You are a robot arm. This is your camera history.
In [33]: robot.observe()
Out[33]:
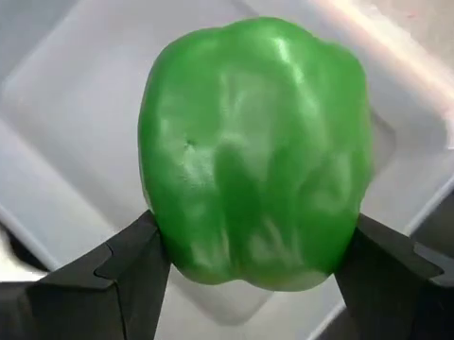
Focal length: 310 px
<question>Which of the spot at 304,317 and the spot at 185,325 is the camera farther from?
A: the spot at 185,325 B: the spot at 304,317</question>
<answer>A</answer>
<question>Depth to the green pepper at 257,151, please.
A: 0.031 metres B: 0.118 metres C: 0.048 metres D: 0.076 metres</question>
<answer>D</answer>
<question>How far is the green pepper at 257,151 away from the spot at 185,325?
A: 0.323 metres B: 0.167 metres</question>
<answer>B</answer>
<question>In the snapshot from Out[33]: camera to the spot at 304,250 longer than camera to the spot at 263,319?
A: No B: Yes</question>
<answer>A</answer>
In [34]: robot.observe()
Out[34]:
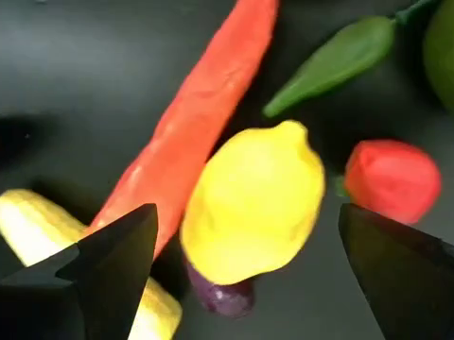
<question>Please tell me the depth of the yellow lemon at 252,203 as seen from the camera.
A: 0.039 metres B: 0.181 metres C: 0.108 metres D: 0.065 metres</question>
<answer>C</answer>
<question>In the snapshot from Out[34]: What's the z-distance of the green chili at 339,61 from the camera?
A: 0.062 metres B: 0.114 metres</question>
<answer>B</answer>
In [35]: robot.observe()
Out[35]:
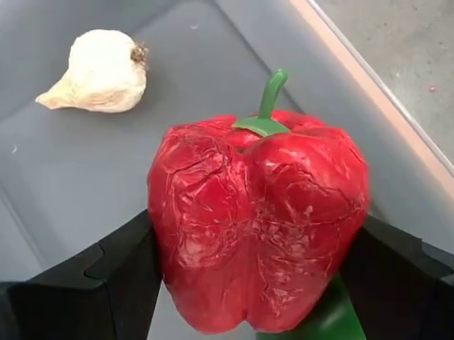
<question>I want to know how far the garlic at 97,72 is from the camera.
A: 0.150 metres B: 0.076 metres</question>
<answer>A</answer>
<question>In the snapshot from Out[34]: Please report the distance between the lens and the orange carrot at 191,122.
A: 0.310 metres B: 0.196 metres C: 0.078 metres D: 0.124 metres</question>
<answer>D</answer>
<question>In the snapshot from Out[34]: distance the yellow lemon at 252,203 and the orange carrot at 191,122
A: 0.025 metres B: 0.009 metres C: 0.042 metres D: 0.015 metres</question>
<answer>C</answer>
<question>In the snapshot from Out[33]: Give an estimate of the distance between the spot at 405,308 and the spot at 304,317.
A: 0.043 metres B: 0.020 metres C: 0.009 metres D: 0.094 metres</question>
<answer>D</answer>
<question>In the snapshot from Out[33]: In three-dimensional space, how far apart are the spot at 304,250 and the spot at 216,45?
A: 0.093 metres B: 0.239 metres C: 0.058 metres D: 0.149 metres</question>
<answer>C</answer>
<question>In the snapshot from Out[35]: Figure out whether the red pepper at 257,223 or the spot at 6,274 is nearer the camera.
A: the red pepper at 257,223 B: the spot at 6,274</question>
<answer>A</answer>
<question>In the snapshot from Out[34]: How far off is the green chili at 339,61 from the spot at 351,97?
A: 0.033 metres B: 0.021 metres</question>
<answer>B</answer>
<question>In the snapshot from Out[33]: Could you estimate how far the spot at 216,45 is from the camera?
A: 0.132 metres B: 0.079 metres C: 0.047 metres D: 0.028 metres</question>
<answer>B</answer>
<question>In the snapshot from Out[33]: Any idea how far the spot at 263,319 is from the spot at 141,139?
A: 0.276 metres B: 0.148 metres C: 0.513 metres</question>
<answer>B</answer>
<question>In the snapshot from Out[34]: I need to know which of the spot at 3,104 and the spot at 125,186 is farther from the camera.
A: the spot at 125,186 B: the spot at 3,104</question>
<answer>B</answer>
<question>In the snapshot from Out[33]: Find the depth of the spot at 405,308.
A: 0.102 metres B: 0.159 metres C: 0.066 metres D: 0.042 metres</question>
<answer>C</answer>
